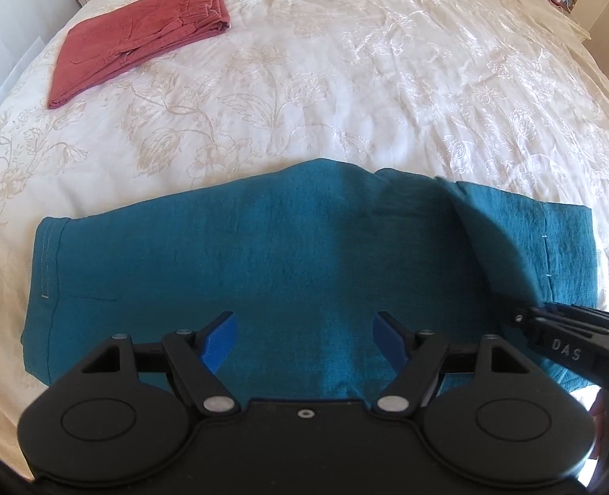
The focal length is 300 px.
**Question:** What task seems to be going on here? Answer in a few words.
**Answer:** Folding clothes

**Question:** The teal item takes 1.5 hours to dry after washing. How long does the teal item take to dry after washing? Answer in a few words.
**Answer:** 1.5 hours

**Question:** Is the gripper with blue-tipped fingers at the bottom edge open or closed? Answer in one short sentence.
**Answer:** The gripper is open.

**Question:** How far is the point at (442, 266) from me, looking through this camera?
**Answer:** 250 mm

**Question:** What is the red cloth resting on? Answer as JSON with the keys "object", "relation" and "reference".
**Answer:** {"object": "red cloth", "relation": "on", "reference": "white bedspread"}

